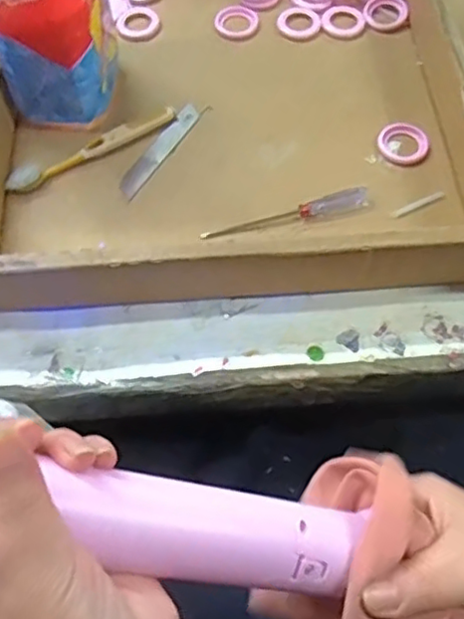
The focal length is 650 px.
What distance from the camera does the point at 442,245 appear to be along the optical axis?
1.294 feet

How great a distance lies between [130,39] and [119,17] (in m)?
0.03

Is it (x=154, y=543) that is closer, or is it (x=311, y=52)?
(x=154, y=543)

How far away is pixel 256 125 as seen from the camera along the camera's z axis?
0.50m

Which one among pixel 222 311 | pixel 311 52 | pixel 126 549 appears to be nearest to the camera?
pixel 126 549

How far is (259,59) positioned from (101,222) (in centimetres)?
19.8

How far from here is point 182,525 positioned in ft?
0.86

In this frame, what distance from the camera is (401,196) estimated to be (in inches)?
18.62

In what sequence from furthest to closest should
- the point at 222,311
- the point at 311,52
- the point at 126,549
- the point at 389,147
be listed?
1. the point at 311,52
2. the point at 389,147
3. the point at 222,311
4. the point at 126,549

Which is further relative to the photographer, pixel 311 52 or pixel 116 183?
pixel 311 52

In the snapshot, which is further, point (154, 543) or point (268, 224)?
point (268, 224)

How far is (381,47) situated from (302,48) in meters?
0.07

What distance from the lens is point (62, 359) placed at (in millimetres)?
420

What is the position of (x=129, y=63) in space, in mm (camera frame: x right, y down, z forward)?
(-85, -205, 531)

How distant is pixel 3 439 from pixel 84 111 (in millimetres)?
333

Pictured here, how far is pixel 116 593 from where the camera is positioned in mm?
241

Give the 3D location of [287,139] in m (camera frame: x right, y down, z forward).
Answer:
(0.043, -0.131, 0.495)

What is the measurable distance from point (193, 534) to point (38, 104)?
0.35m

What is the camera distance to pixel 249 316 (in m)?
0.43

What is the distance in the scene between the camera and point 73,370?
1.366 ft

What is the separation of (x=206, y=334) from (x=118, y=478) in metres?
0.18

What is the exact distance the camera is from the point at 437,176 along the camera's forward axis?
0.47 m

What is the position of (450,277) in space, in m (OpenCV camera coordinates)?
(0.144, -0.022, 0.431)
